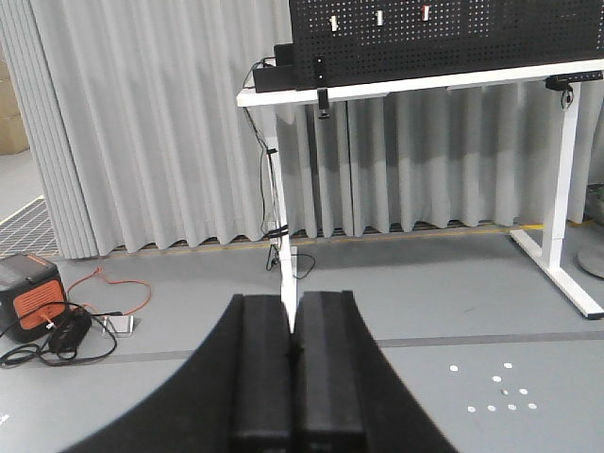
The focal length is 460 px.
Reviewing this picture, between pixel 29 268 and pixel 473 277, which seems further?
pixel 473 277

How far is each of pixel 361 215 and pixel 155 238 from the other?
40.30 inches

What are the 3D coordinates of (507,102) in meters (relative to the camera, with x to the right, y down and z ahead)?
(0.915, -0.442, 1.997)

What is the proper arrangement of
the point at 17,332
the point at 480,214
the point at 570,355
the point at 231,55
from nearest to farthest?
the point at 570,355
the point at 17,332
the point at 231,55
the point at 480,214

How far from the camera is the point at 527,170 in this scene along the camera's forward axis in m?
2.15

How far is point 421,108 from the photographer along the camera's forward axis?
204.0 cm

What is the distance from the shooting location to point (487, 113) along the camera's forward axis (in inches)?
80.30

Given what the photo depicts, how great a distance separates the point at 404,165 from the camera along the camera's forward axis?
2.11 m

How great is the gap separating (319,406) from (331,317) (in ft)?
0.09

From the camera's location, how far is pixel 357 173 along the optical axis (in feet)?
6.99

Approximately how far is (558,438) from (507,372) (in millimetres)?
239

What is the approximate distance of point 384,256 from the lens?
2.08m

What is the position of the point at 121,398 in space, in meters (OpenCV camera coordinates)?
(-0.510, 0.575, 1.394)

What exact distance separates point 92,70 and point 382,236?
1516 mm

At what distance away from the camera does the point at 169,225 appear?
2328mm

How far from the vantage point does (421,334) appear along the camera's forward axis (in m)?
1.55

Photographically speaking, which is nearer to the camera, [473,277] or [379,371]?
[379,371]

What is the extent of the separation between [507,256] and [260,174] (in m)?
1.15

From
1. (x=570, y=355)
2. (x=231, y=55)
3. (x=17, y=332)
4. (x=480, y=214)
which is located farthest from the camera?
(x=480, y=214)

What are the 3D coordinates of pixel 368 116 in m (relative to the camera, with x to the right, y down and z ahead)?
(0.336, -0.395, 2.053)

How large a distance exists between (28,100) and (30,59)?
0.17 m

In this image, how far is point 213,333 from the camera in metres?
0.10

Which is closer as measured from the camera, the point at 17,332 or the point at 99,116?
the point at 17,332
